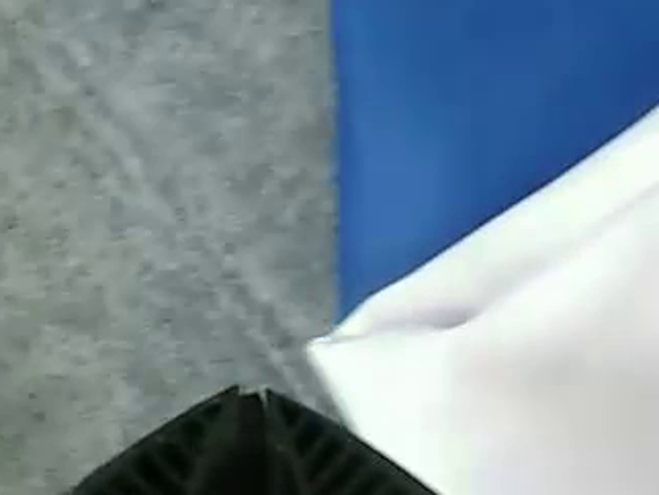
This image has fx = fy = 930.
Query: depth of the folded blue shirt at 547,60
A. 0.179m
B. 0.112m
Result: A.
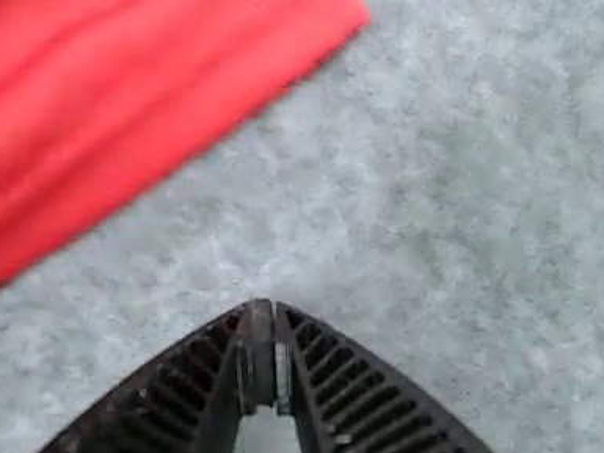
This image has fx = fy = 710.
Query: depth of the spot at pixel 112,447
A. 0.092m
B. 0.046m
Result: A.
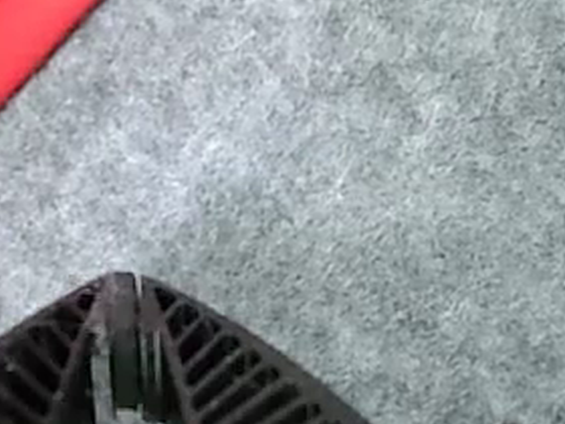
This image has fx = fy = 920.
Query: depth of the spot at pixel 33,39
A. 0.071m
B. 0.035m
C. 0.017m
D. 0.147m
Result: D.
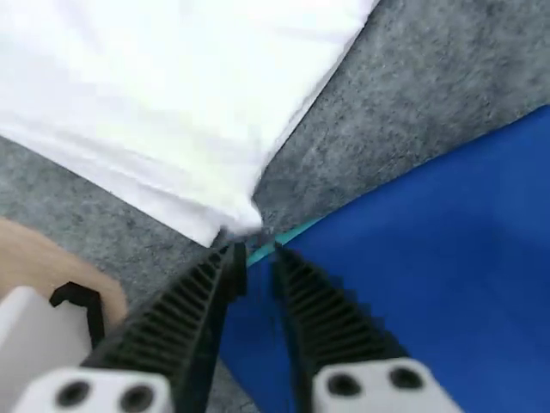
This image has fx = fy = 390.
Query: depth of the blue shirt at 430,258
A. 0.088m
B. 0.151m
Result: B.
